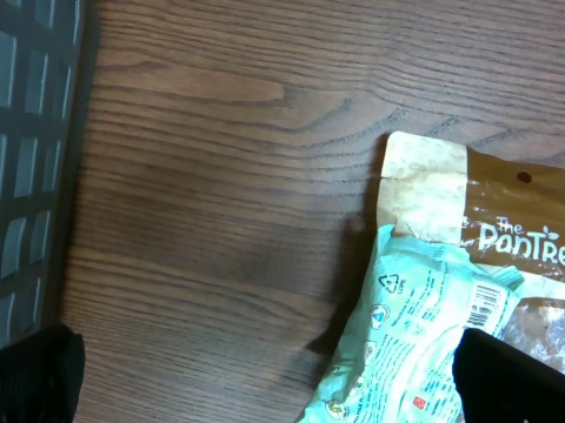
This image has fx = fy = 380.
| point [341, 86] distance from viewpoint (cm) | 22.5 |
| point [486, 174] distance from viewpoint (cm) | 20.9 |
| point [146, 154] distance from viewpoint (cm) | 23.1 |
